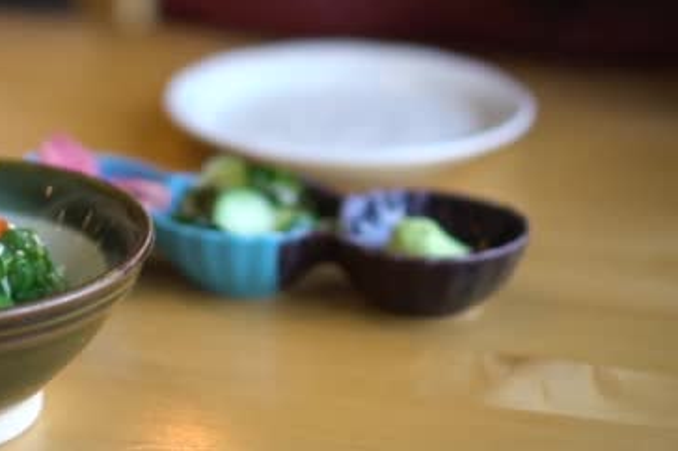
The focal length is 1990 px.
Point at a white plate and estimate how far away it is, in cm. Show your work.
Pixel: (351, 107)
Opposite edges: (164, 99), (533, 114)
Apparent span = √((533 − 164)² + (114 − 99)²) = 369 px
Actual span ≈ 15.1 cm
Depth = focal length × actual span / apparent span = 1990 × 15.1 / 369 = 81.4 cm
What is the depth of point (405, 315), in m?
0.629
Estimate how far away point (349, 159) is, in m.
0.699
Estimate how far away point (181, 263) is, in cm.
64.4
